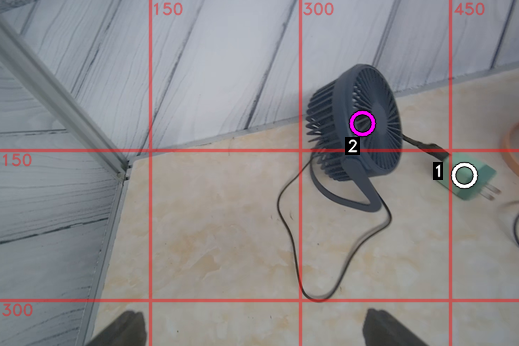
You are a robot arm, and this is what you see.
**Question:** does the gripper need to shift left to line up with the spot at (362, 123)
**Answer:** No

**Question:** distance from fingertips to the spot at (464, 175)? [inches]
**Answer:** Approximately 12in.

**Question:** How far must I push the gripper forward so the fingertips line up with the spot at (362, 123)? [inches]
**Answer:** 8in or so.

